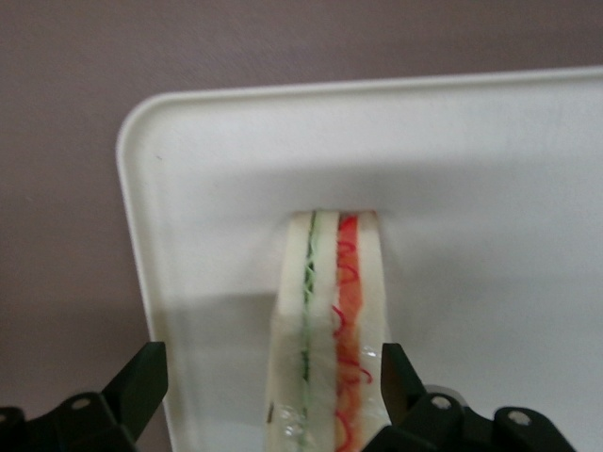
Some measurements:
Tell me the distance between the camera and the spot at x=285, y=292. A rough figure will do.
It's roughly 18 cm from the lens.
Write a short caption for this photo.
Gripper reaching for a wrapped sandwich
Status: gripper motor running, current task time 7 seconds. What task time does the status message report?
The reported task time is 7 seconds.
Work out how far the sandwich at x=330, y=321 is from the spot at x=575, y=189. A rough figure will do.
Roughly 15 cm.
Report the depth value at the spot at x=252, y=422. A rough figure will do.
I'd say 25 cm.
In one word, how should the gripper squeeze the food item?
Gently
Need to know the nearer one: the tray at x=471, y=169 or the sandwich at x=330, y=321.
Going with the sandwich.
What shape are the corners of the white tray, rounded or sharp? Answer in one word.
Rounded
